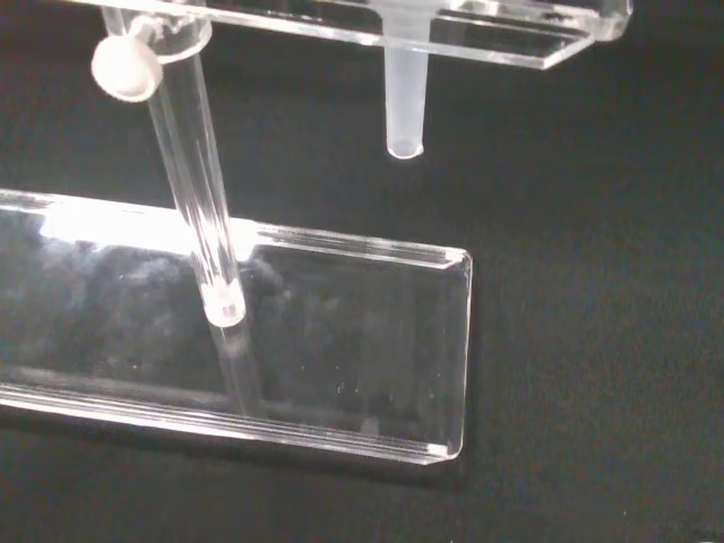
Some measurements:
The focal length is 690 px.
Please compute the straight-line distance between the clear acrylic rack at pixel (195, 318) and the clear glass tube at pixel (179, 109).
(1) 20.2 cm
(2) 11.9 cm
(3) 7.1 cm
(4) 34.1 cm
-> (2) 11.9 cm
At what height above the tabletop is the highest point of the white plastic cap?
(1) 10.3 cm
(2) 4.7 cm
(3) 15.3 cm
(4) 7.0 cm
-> (3) 15.3 cm
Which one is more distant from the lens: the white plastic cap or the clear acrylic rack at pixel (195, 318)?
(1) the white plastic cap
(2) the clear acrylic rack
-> (2) the clear acrylic rack
